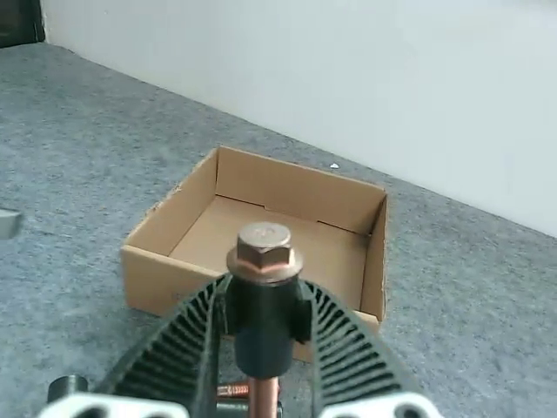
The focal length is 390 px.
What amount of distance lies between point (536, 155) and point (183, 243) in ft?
1.12

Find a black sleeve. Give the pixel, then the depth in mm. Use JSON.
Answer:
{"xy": [262, 334], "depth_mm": 114}

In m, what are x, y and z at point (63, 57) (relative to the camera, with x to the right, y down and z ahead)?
(-0.359, -0.243, 0.629)

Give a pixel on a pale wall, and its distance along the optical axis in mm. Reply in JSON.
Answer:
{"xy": [348, 78], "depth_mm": 444}

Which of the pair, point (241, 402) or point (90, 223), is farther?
point (90, 223)

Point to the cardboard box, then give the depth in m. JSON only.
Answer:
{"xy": [161, 279], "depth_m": 0.232}

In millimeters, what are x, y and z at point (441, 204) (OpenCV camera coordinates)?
(168, -6, 432)

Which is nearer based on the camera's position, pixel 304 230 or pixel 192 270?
pixel 192 270

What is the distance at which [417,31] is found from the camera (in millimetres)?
390

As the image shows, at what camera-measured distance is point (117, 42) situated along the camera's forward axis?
595mm

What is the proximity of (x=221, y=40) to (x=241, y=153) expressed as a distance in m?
0.23

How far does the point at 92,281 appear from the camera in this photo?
268 millimetres

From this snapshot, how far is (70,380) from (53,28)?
66.2 cm

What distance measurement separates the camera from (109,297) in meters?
0.26

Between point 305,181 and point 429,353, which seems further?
point 305,181

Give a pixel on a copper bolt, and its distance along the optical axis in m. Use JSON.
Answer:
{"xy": [263, 252], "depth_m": 0.103}

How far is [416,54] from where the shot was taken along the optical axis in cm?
39.9

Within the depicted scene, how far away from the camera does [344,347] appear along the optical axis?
0.09 metres

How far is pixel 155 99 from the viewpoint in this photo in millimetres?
549

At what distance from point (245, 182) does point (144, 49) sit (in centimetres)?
34.6

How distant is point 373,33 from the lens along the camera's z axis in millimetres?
410
